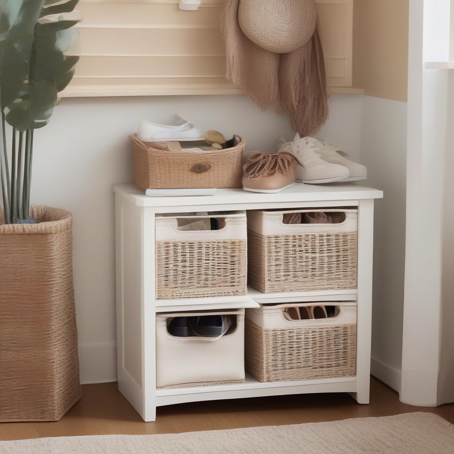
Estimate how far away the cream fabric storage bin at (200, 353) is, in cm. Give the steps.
Edges: (155, 348), (244, 348)
Real size parallel to the image plane ≈ 26.7 cm
Size in the image = 244 - 155 = 89 px
Focal length ≈ 1260 px
Distance from the camera = focal length × real size / size in the image = 1260 × 26.7 / 89 = 378.0 cm
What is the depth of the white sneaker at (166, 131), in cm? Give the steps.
Edges: (137, 134), (201, 132)
Real size parallel to the image plane ≈ 20.8 cm
Size in the image = √((201 - 137)² + (134 - 132)²) = 64 px
Distance from the camera = focal length × real size / size in the image = 1260 × 20.8 / 64 = 409.5 cm
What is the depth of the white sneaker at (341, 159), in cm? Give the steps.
Edges: (319, 141), (367, 177)
Real size parallel to the image plane ≈ 19.7 cm
Size in the image = √((367 - 319)² + (177 - 141)²) = 60 px
Distance from the camera = focal length × real size / size in the image = 1260 × 19.7 / 60 = 413.7 cm
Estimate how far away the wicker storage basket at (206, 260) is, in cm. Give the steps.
Edges: (155, 255), (247, 255)
Real size parallel to the image plane ≈ 27.5 cm
Size in the image = 247 - 155 = 92 px
Distance from the camera = focal length × real size / size in the image = 1260 × 27.5 / 92 = 376.6 cm
